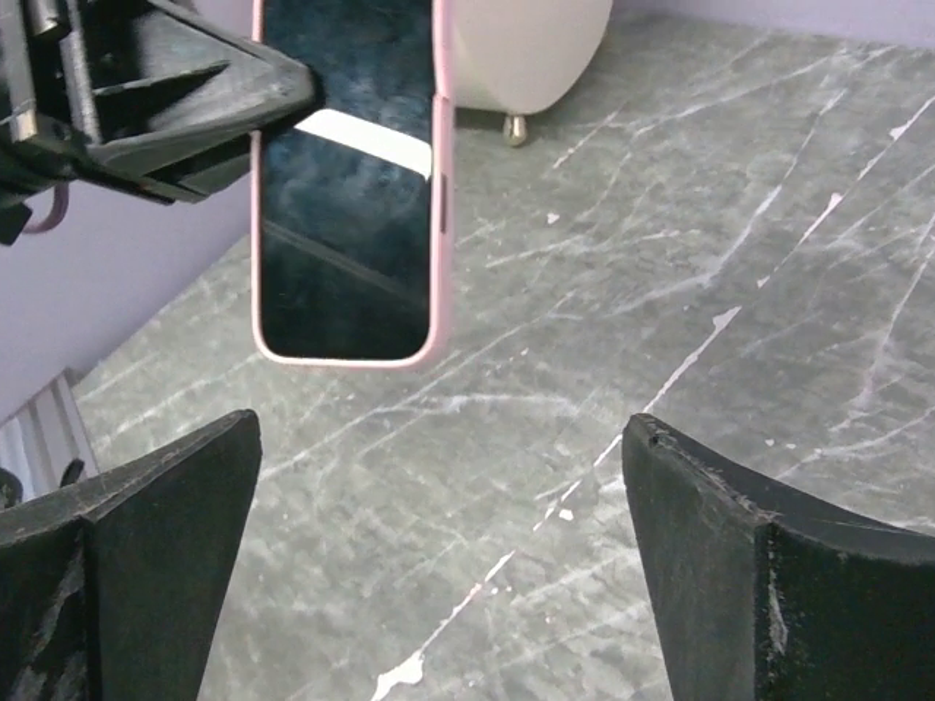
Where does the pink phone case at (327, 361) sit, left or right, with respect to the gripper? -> left
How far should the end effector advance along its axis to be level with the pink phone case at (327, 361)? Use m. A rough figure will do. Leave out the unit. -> 0.06
